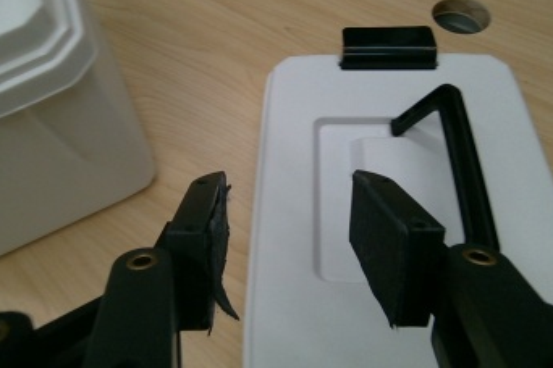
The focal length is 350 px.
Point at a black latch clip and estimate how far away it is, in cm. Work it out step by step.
Location: (388, 46)
Edges: (343, 49), (435, 47)
Span in the image = √((435 − 343)² + (49 − 47)²) = 92 px
Actual span ≈ 6.5 cm
Depth = focal length × actual span ÷ span in the image = 350 × 6.5 ÷ 92 = 24.7 cm
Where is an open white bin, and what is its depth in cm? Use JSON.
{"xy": [16, 142], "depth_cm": 16.7}
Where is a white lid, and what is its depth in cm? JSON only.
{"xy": [372, 102], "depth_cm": 24.6}
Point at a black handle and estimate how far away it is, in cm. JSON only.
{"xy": [469, 167], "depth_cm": 14.6}
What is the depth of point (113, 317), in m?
0.055
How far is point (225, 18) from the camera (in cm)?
33.8
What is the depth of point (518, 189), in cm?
21.2
